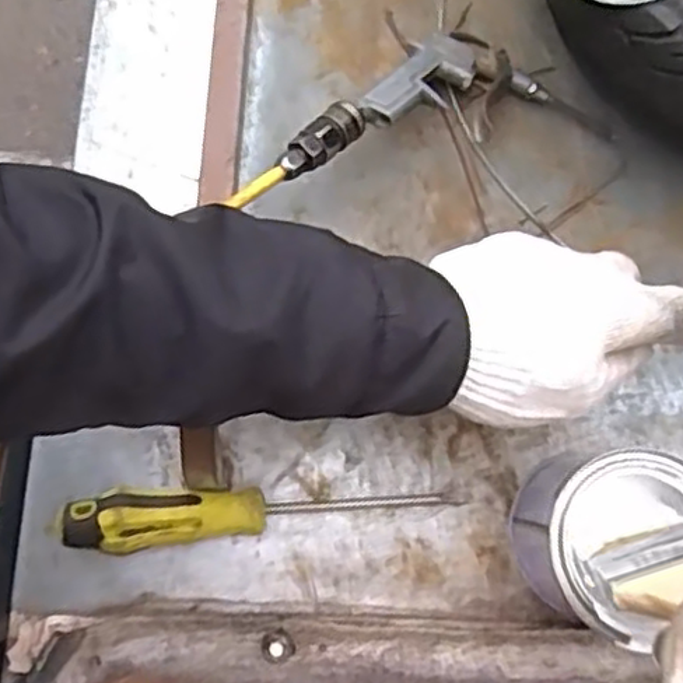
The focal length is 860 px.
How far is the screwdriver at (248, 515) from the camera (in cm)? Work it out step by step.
Edge pixels: (65, 504), (460, 504)
Real span parallel to the image plane ≈ 22.4 cm
Apparent span = 460 − 65 = 395 px
Distance = focal length × real span / apparent span = 860 × 22.4 / 395 = 48.8 cm
